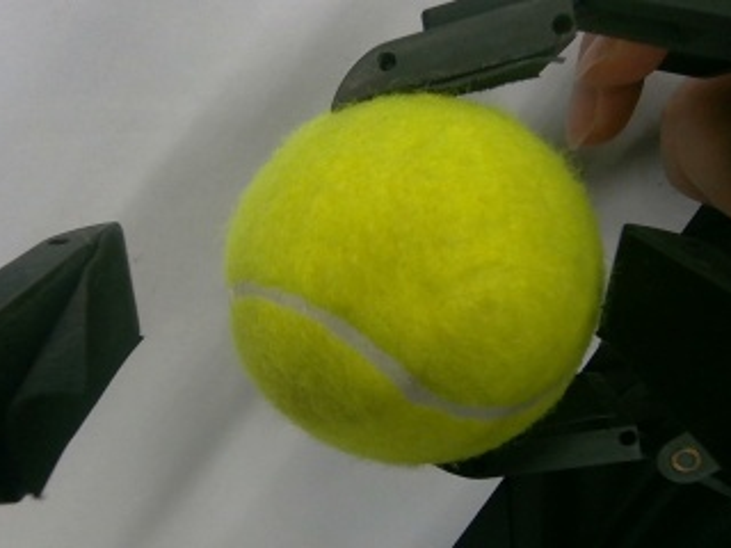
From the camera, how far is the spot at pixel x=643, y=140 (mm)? 187 millimeters
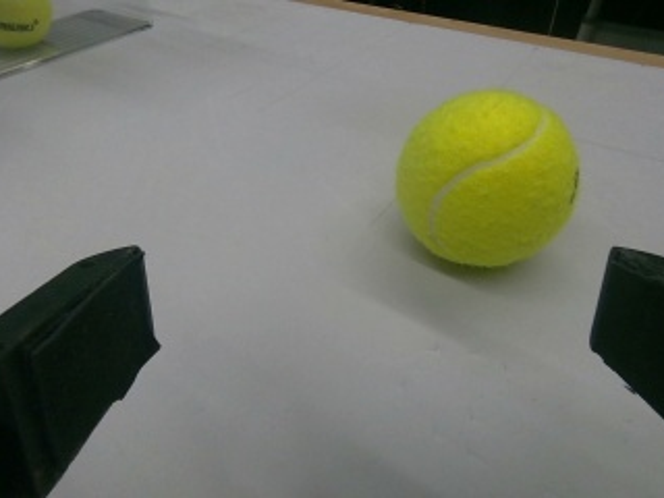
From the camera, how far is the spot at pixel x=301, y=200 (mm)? 220 millimeters
